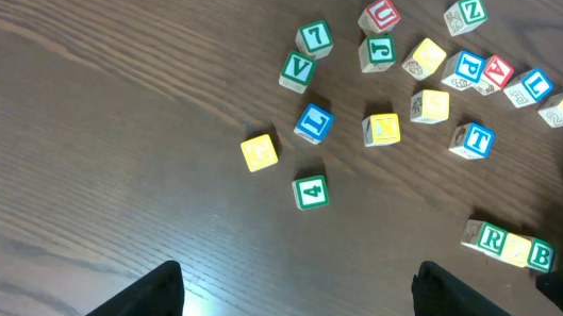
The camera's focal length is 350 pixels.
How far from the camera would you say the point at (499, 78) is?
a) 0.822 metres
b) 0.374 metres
b

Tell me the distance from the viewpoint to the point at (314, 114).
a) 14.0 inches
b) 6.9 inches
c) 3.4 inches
a

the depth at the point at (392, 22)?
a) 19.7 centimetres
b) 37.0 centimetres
b

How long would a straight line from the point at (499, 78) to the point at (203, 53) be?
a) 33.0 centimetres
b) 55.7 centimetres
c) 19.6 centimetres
a

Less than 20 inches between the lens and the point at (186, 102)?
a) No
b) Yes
b

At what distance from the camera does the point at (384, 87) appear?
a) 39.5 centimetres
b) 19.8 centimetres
a

